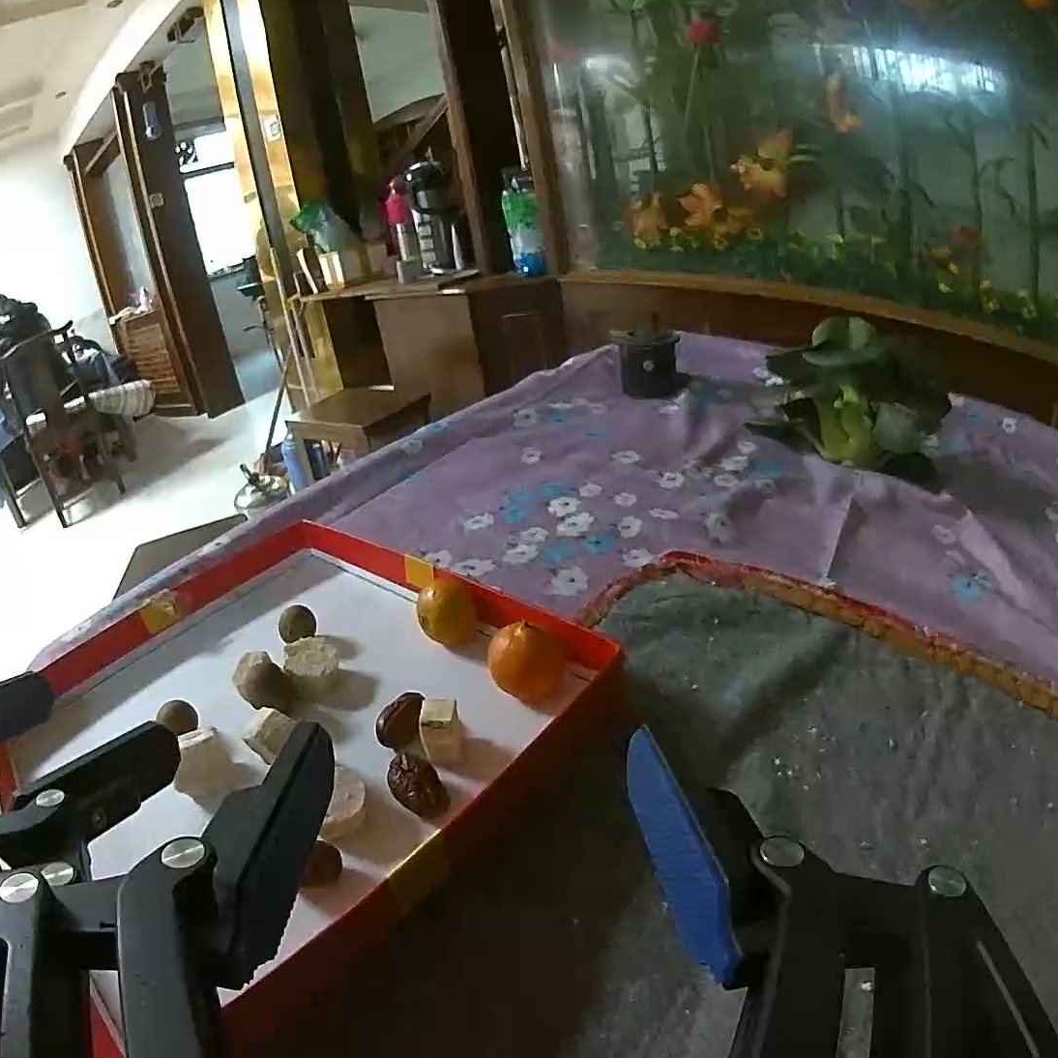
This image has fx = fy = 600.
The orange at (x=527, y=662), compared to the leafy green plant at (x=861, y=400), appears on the left side in the image.
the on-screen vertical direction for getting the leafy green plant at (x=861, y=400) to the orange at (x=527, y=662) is down
